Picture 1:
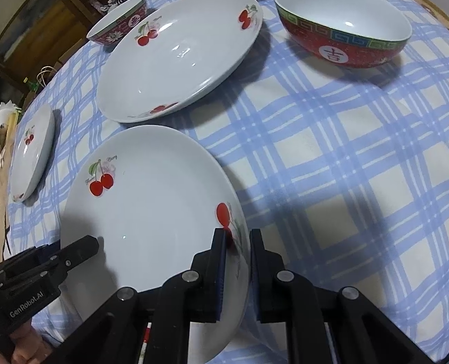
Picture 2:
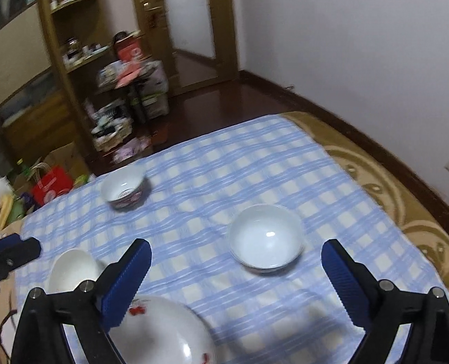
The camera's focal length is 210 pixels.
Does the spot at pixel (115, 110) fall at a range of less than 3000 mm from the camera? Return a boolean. true
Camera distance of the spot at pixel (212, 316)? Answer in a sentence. The spot at pixel (212, 316) lies at roughly 266 mm from the camera.
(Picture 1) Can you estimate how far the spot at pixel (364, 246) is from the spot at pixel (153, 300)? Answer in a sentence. The real-world distance between the spot at pixel (153, 300) and the spot at pixel (364, 246) is approximately 122 mm.
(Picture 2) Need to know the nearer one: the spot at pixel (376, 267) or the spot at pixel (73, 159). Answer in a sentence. Between the spot at pixel (376, 267) and the spot at pixel (73, 159), the lens is nearest to the spot at pixel (376, 267).
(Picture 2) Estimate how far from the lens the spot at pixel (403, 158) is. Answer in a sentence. The range from the camera to the spot at pixel (403, 158) is 869 mm.
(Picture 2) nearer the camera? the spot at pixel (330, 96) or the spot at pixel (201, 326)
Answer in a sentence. Of the spot at pixel (330, 96) and the spot at pixel (201, 326), nearest the camera position is the spot at pixel (201, 326).
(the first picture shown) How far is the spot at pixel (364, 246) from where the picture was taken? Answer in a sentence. The camera depth at the spot at pixel (364, 246) is 109 mm.
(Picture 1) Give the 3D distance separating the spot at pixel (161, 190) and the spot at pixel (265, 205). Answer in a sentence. The segment joining the spot at pixel (161, 190) and the spot at pixel (265, 205) has a length of 77 mm.
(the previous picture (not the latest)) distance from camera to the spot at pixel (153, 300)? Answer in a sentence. In camera coordinates, the spot at pixel (153, 300) has a depth of 70 mm.
